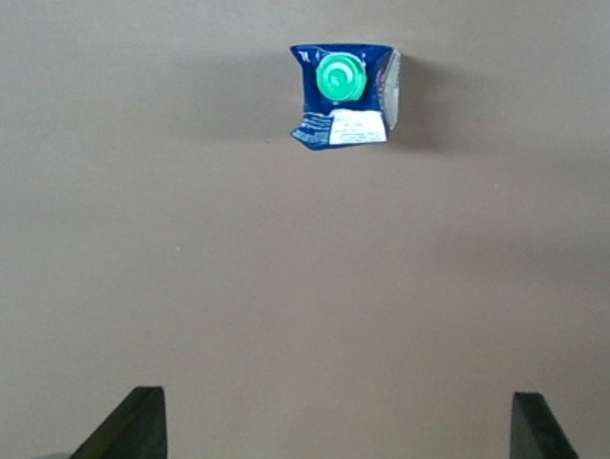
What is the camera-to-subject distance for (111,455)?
0.421ft

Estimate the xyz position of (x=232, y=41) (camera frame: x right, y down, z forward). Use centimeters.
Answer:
(-7.1, -18.7, 59.0)

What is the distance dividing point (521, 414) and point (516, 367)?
54.1cm

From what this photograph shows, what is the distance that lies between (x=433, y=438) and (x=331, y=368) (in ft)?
0.475

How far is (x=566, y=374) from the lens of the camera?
630mm

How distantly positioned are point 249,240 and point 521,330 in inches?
12.24

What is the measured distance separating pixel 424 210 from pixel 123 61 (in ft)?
1.122

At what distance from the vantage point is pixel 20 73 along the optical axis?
0.634 meters

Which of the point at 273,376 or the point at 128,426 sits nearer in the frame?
the point at 128,426

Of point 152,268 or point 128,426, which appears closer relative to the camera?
point 128,426

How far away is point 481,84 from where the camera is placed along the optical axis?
22.13 inches

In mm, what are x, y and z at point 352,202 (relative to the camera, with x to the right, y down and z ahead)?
(51, -28, 616)

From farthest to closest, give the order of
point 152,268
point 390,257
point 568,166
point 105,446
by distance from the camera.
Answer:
point 152,268
point 390,257
point 568,166
point 105,446

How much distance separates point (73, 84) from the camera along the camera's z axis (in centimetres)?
62.8

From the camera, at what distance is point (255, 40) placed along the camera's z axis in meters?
0.586

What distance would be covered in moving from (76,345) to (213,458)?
206 millimetres

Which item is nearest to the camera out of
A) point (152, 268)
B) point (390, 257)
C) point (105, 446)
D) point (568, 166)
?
point (105, 446)

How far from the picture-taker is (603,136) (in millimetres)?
556

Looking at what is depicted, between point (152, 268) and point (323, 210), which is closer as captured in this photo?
point (323, 210)

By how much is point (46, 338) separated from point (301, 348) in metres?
0.294

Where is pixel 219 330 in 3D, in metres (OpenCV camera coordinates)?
(-0.094, 0.112, 0.680)

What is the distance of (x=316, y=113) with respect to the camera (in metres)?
0.401

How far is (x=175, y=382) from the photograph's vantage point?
0.706 m
